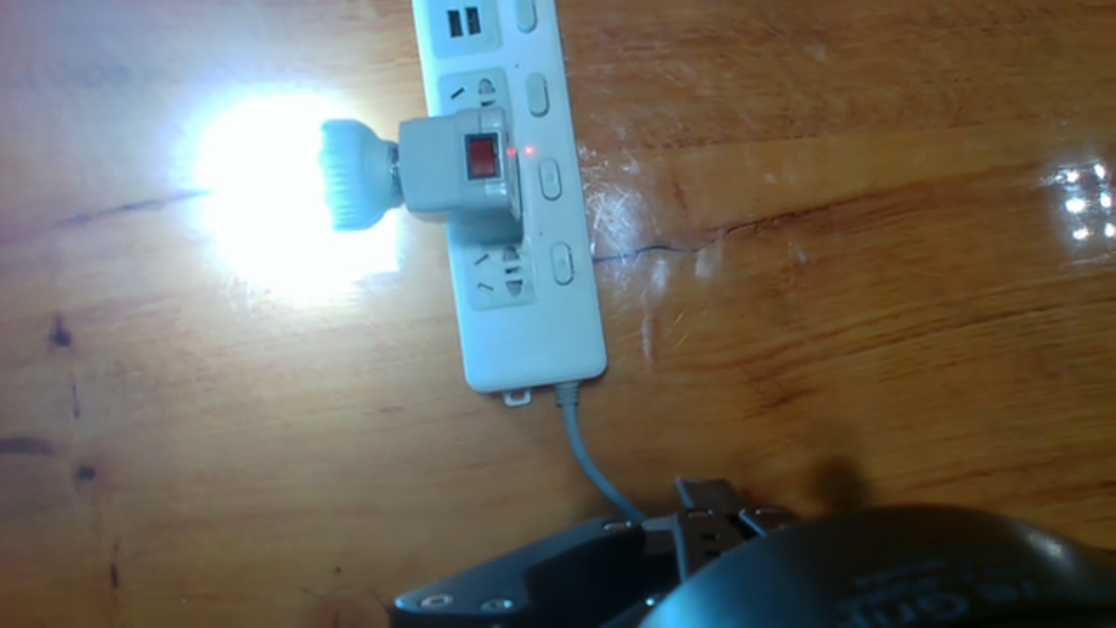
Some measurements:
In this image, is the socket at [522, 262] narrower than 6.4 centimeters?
yes
